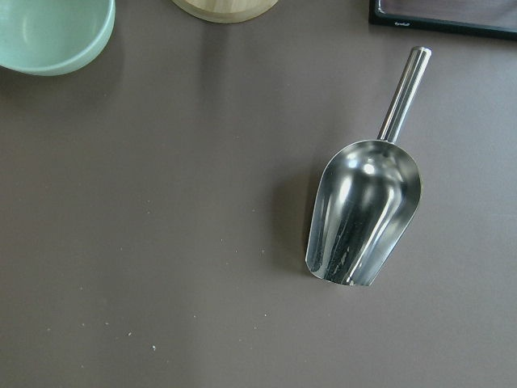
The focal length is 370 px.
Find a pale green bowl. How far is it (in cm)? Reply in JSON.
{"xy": [49, 36], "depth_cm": 36.8}
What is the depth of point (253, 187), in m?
0.384
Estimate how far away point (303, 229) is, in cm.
38.5
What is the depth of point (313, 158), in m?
0.391
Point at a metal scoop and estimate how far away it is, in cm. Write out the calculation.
Position in the image: (370, 186)
Opposite edges: (344, 148), (421, 187)
Size in pixels = sqrt((421 - 344)**2 + (187 - 148)**2) = 86 px
Actual size ~ 8.0 cm
Distance = focal length * actual size / size in pixels = 370 * 8.0 / 86 = 34.4 cm
